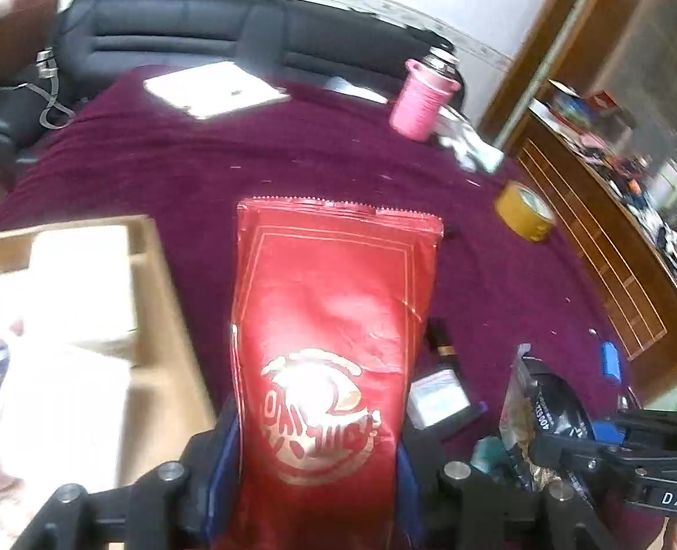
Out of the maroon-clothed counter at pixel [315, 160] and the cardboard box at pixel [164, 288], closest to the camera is the cardboard box.
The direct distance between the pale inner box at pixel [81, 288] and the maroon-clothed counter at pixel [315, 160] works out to 35.3 centimetres.
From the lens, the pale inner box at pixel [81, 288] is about 18.7 centimetres away.
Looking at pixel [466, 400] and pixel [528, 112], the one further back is pixel [528, 112].
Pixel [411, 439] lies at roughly 8.9 centimetres from the camera.
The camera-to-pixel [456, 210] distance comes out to 52.2 centimetres.
